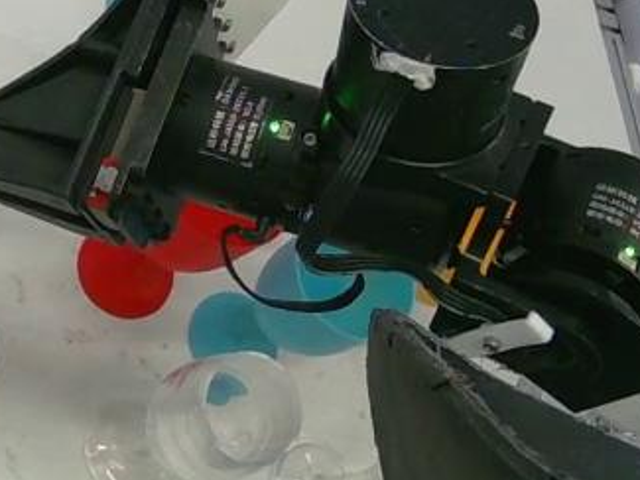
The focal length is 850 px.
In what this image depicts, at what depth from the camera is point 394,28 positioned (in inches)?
9.77

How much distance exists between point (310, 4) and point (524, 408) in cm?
74.6

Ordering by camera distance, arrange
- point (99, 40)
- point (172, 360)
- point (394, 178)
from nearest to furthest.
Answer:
1. point (394, 178)
2. point (99, 40)
3. point (172, 360)

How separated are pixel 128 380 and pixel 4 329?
0.09 meters

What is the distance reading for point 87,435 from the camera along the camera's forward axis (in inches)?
22.08

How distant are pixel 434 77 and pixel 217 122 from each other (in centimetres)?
8.8

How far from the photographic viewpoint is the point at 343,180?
0.936ft

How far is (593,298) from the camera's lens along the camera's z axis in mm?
282

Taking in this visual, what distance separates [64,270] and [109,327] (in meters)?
0.05

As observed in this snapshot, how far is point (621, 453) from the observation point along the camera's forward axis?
89 mm

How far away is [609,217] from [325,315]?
0.766 ft

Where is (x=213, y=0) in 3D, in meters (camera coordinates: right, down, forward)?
(-0.041, -0.090, 0.317)

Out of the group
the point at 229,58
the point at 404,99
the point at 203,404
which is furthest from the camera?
the point at 203,404

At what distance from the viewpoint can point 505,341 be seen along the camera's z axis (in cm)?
29.5

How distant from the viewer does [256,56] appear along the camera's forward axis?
748 millimetres

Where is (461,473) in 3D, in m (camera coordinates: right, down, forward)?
(0.015, 0.025, 0.096)

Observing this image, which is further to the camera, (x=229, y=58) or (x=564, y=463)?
(x=229, y=58)

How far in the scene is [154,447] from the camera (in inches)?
18.06

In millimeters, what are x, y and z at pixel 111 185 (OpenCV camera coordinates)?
(-74, -19, 293)

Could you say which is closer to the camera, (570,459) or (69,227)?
(570,459)

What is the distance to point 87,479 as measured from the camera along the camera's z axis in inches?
21.73

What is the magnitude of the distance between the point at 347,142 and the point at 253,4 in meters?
0.11

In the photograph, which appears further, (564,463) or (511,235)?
(511,235)
